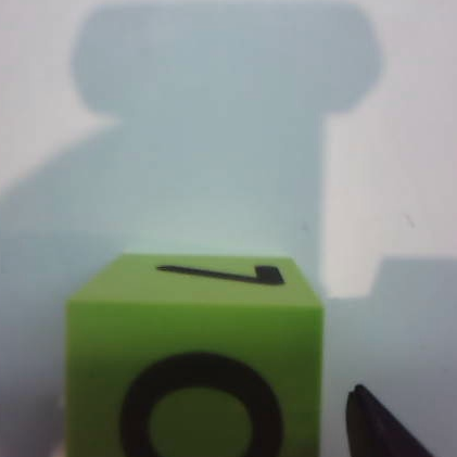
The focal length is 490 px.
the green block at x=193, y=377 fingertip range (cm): 0.7
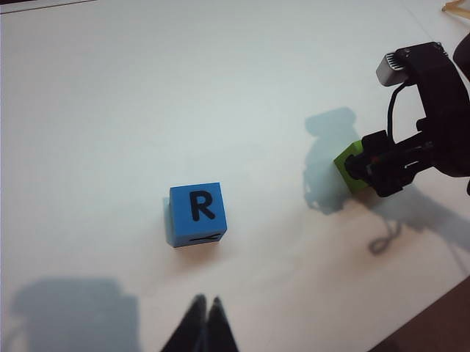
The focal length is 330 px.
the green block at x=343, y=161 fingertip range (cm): 36.6
